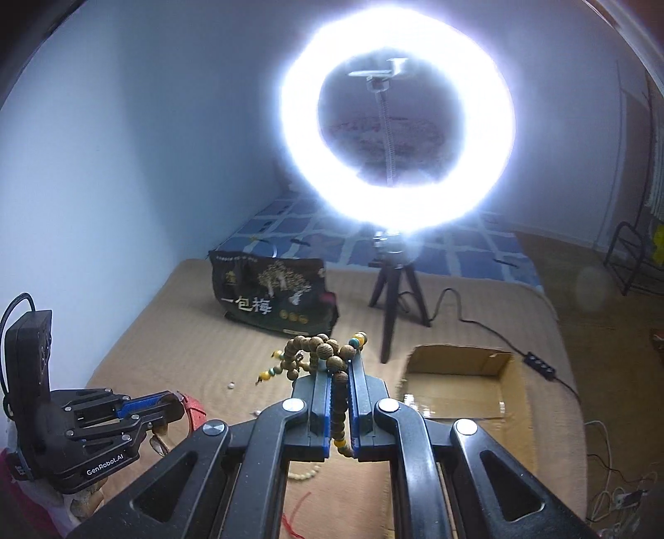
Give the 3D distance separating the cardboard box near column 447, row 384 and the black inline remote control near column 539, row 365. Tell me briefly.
Best guess: 7.2 in.

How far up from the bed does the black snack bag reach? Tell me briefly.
Its top is 5.4 in up.

